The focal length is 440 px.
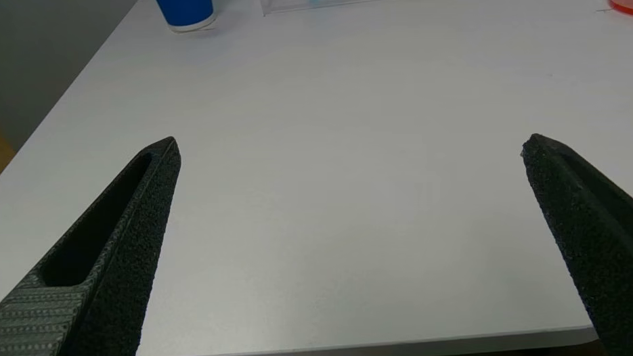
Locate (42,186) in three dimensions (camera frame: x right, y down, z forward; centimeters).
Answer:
(-21.4, 0.6, 34.2)

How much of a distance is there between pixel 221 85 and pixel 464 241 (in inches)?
10.60

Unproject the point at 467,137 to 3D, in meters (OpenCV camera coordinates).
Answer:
(0.109, -0.030, 0.313)

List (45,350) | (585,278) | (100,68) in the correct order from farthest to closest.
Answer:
1. (100,68)
2. (585,278)
3. (45,350)

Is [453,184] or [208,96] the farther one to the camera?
[208,96]

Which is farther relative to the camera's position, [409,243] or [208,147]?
[208,147]

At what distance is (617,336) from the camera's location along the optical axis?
0.267 feet

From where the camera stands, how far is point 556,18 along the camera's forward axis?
41.6 centimetres

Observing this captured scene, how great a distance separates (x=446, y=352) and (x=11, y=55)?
0.96 m

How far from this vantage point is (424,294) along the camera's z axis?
0.23 m

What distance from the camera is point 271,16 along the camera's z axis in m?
0.51

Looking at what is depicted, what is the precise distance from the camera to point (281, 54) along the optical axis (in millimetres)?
441

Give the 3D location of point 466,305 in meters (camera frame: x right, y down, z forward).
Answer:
(0.078, 0.066, 0.226)

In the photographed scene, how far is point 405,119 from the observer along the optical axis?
13.28 inches

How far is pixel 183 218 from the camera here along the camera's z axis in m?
0.30

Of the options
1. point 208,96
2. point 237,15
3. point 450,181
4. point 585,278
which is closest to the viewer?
point 585,278

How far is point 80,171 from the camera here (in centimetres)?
34.8

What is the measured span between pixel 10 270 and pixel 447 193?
28.7 centimetres

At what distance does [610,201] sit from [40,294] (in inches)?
4.38

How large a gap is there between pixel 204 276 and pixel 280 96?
0.18 metres

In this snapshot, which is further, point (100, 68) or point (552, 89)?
point (100, 68)

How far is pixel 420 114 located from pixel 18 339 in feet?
1.02

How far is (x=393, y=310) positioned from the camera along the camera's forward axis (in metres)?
0.23
